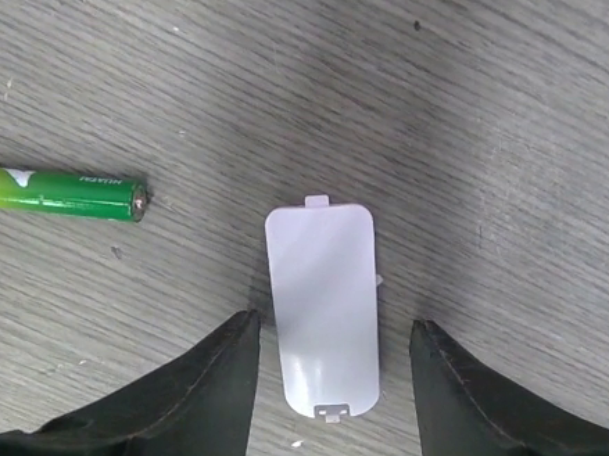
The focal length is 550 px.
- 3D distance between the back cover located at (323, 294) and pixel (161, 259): 0.04 metres.
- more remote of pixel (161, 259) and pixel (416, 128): Pixel (161, 259).
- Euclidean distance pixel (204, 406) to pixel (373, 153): 0.07 metres.
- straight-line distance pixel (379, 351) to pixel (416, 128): 0.06 metres.
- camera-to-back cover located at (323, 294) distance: 0.15 metres.
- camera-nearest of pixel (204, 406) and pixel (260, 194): Pixel (204, 406).
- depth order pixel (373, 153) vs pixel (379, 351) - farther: Pixel (379, 351).
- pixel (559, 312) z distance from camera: 0.14 metres.
